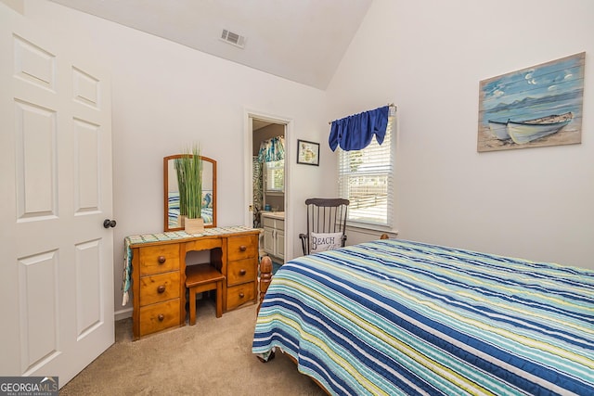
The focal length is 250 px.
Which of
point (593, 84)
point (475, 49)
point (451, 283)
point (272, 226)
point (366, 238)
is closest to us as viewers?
point (451, 283)

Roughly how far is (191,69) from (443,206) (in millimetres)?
2860

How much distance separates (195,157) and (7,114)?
128 centimetres

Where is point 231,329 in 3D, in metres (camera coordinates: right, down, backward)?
(-0.56, 1.12, -2.14)

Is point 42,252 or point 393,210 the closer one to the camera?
point 42,252

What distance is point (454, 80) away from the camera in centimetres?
231

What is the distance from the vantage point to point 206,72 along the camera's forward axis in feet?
8.77

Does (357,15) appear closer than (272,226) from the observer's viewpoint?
Yes

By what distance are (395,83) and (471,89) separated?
0.79 meters

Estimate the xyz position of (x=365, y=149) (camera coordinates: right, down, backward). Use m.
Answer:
(0.86, -0.61, -3.18)

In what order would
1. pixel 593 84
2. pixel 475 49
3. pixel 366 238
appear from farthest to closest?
pixel 366 238, pixel 475 49, pixel 593 84

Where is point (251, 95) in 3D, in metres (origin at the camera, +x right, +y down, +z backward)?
(-0.55, -1.23, -3.00)

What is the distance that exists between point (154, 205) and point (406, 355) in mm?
2368

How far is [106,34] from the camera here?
7.02 feet

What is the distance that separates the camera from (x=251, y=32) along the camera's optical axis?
2674mm

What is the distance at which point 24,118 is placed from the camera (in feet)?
4.30

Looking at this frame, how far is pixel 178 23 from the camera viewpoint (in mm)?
2365

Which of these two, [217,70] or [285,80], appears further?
[285,80]

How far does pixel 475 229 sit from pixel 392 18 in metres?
2.40

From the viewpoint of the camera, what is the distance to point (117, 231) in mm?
2227

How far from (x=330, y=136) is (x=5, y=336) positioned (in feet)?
10.7

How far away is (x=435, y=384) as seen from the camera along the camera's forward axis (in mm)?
830

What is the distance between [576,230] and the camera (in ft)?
5.75
